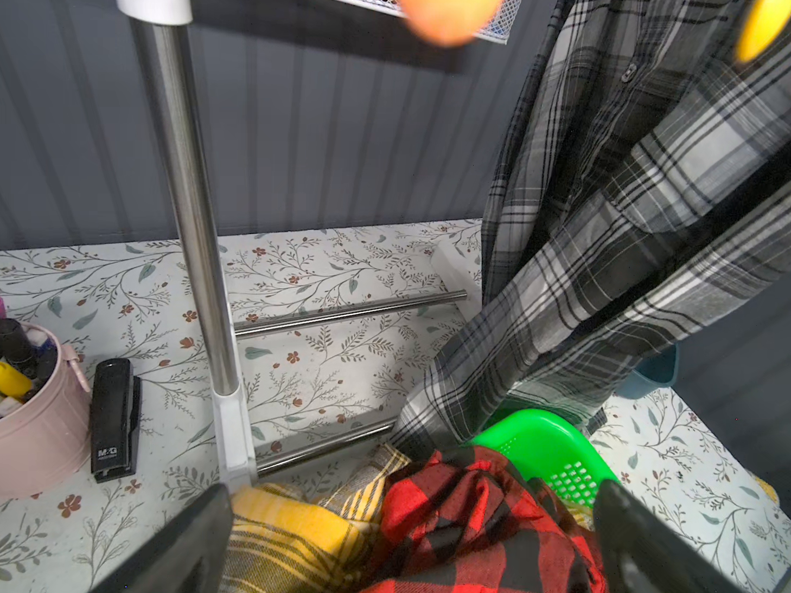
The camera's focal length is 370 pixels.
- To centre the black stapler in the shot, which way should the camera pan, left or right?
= left
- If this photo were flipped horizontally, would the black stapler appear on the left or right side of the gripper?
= right
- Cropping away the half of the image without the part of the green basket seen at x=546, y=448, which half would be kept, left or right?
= right
